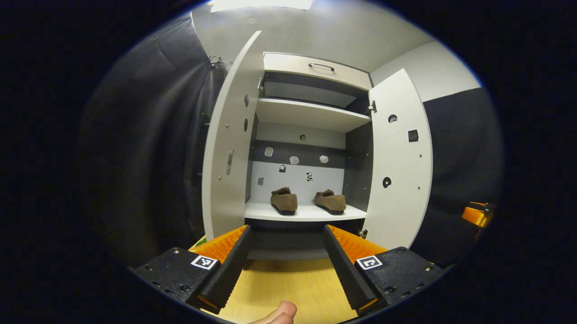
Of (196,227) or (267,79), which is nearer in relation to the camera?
(267,79)

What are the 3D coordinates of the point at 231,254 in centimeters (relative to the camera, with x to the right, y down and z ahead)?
(-4.4, 7.9, 8.2)

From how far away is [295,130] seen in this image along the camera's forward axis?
72.6cm

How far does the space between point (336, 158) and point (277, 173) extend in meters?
0.33

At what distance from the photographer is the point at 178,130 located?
0.57 m

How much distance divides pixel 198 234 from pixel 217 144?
81.6 cm

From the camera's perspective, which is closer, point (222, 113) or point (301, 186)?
point (222, 113)

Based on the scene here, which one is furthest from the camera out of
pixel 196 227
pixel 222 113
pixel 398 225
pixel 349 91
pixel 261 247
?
pixel 196 227

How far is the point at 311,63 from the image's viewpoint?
490mm

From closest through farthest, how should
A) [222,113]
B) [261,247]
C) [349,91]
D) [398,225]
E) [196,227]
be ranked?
[222,113] < [398,225] < [261,247] < [349,91] < [196,227]

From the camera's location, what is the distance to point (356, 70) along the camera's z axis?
0.51 meters

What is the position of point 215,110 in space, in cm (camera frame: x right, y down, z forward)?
(-11.2, -9.2, 18.7)

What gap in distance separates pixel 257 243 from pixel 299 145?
56.9cm

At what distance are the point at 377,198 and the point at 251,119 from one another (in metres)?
0.53

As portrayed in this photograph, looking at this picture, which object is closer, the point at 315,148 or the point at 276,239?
the point at 276,239

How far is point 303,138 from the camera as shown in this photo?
2.401 feet

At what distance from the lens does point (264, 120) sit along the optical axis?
0.70 m

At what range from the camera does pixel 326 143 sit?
0.74 metres

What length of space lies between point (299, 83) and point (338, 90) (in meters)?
0.19

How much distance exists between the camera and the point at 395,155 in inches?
14.69

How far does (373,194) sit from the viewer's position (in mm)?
466

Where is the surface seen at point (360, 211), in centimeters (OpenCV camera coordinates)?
(30.2, 22.9, 52.3)

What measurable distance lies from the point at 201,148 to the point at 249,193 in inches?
16.35
